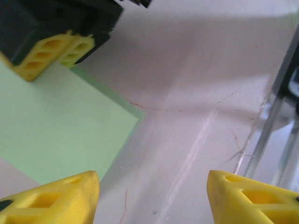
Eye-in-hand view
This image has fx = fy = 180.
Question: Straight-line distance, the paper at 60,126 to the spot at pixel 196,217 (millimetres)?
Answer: 145 millimetres or so.

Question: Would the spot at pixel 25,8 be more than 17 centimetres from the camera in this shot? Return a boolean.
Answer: false

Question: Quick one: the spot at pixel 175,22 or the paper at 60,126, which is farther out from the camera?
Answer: The spot at pixel 175,22.

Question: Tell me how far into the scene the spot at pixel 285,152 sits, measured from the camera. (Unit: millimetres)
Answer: About 193 millimetres from the camera.

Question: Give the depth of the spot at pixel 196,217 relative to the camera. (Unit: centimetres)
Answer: 17.0 centimetres from the camera.

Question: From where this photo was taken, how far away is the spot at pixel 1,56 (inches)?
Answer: Maybe 4.1 inches.

